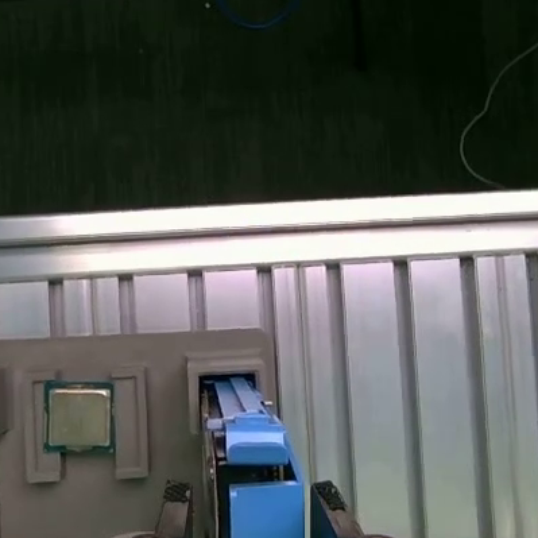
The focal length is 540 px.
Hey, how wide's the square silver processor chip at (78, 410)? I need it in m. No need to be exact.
I'd estimate 0.03 m.
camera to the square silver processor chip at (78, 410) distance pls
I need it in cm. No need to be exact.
The depth is 28 cm.
